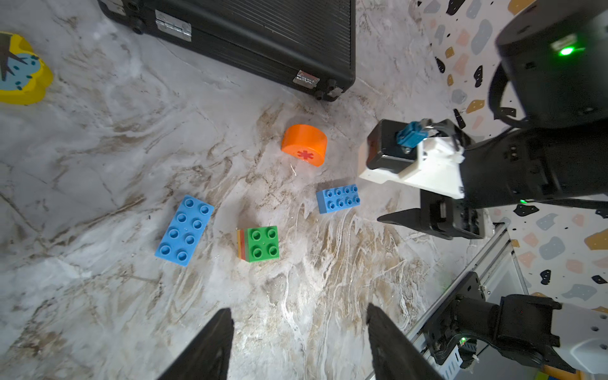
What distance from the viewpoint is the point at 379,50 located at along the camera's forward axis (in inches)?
17.25

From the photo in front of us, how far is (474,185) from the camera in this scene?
0.602 ft

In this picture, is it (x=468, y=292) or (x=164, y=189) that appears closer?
(x=164, y=189)

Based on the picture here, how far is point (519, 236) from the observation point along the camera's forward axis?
56.3 cm

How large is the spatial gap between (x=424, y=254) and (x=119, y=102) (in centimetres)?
50.8

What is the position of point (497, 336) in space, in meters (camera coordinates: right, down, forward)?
(0.318, 0.210, 0.343)

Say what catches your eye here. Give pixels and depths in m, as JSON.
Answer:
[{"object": "black case", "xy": [263, 33], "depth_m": 0.245}, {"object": "red asterisk", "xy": [306, 156], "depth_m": 0.306}]

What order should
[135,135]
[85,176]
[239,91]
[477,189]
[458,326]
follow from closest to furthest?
[477,189] → [85,176] → [135,135] → [239,91] → [458,326]

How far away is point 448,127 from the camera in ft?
0.682

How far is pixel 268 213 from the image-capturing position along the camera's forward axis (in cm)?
28.3

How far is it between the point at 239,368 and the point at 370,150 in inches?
10.24

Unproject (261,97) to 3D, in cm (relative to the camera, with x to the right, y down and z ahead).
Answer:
(-5.6, -13.2, 30.2)

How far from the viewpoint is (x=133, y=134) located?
0.750 feet

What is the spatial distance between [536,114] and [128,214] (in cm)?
34.0

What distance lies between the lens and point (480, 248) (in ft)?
1.655

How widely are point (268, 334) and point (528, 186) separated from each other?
28.4cm

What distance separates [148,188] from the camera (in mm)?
227

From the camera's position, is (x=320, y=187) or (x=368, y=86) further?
(x=368, y=86)
